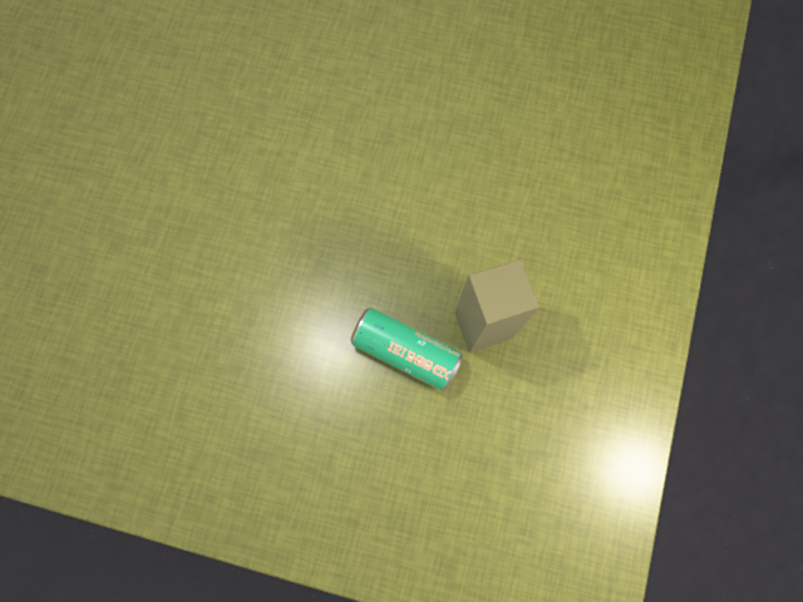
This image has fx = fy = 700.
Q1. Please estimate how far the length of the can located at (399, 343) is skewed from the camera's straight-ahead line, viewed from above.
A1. ~65 degrees

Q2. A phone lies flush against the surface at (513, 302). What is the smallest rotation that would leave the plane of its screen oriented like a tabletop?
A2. ~0 degrees

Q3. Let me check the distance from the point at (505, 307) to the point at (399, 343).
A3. ~168 mm

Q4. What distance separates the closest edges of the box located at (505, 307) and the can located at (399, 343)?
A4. ~12 mm

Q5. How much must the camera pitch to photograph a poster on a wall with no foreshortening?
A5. ~76 degrees

